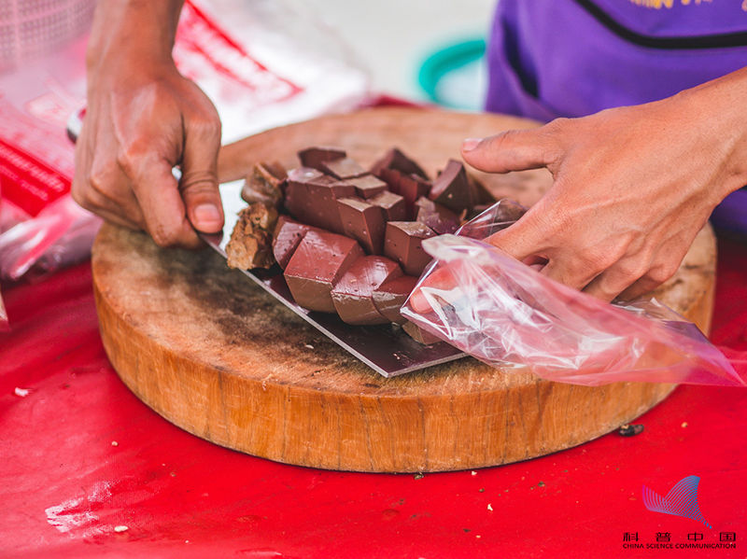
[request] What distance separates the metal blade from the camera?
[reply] ~67.9 centimetres
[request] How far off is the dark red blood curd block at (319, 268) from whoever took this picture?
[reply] ~68.5 centimetres
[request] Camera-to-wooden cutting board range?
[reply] ~66.1 centimetres
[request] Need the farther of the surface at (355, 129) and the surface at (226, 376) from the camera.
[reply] the surface at (355, 129)
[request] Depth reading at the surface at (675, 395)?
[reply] ~73.9 centimetres
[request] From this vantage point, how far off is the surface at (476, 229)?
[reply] ~70.8 centimetres
